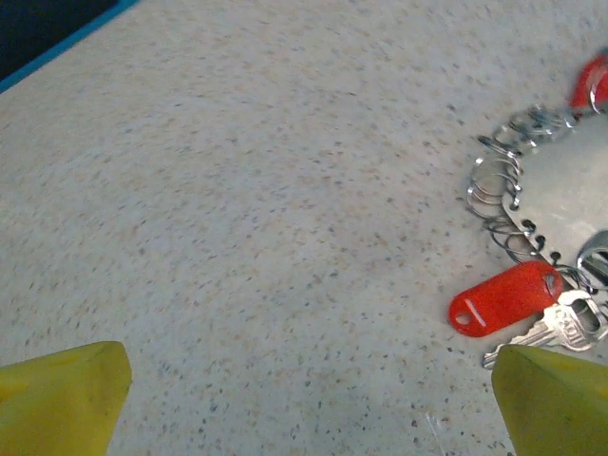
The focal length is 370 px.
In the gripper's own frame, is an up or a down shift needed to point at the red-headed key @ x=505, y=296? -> down
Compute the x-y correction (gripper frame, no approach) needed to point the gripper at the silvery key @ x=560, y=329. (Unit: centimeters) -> 11.0 to the right, 3.9 down
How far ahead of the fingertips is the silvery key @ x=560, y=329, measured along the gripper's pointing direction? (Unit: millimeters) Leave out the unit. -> 57
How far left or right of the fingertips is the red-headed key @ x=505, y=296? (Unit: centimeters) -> 8.5 to the right
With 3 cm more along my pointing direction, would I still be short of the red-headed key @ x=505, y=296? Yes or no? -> yes
